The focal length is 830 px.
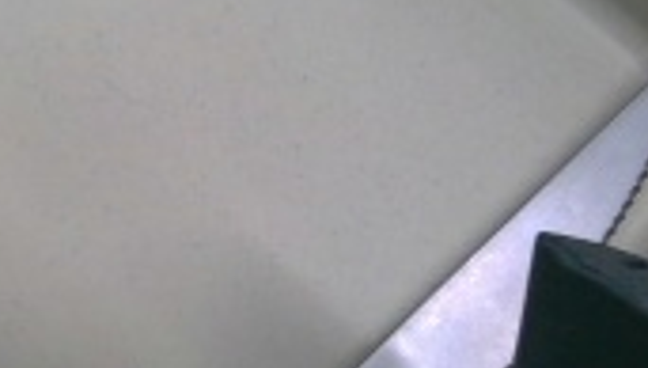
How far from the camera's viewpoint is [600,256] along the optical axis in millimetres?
97

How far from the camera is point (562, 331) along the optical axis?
95 millimetres

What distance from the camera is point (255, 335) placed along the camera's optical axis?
0.15m

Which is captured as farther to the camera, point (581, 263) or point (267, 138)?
point (267, 138)

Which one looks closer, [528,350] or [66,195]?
[528,350]

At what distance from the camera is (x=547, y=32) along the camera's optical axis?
0.565ft

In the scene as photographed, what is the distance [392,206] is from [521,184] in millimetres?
24

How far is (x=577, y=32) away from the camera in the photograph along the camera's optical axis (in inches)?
6.80

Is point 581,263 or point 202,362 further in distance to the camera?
point 202,362

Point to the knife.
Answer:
[441, 358]

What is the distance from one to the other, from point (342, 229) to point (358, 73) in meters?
0.03

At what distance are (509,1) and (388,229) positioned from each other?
5.1 cm

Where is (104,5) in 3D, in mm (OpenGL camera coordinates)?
(-45, 36, -165)

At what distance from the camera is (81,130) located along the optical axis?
0.16m

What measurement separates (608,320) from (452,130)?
0.263 feet

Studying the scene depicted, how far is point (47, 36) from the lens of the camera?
162 mm

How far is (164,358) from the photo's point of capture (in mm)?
148

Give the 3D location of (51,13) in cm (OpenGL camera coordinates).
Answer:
(-5.5, 3.5, -16.3)
